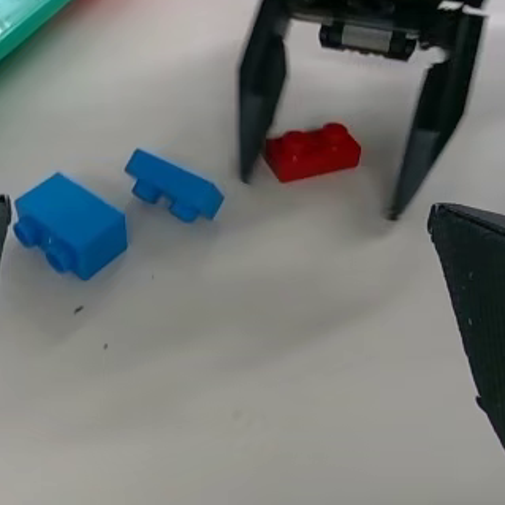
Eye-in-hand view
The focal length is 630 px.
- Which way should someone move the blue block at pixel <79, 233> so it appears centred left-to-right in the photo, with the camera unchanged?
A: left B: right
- B
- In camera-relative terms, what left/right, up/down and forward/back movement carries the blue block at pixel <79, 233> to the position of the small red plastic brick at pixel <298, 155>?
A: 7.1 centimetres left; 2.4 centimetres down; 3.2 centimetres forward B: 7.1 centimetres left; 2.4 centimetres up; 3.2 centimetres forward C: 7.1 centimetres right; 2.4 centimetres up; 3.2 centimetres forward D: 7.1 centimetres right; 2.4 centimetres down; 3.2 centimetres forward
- C
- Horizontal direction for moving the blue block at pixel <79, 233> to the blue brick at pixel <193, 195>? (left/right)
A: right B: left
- A
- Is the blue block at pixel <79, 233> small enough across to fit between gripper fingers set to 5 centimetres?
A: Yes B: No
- A
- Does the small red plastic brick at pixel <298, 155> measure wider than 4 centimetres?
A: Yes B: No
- B
